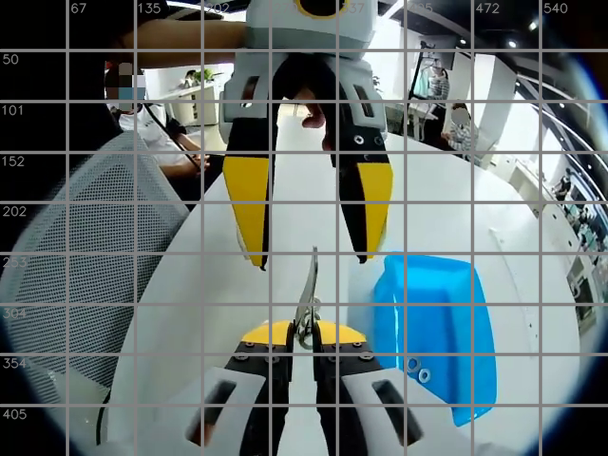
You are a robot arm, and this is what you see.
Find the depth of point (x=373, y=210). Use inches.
3.6
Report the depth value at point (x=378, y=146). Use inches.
3.7
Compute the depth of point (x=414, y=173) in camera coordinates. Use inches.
16.2
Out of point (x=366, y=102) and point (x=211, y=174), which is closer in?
point (x=366, y=102)
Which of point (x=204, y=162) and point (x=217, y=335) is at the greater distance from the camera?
point (x=204, y=162)
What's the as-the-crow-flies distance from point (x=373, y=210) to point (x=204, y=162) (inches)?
31.9
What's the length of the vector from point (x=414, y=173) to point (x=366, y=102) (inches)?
15.5
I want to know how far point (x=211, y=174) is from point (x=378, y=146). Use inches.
31.6
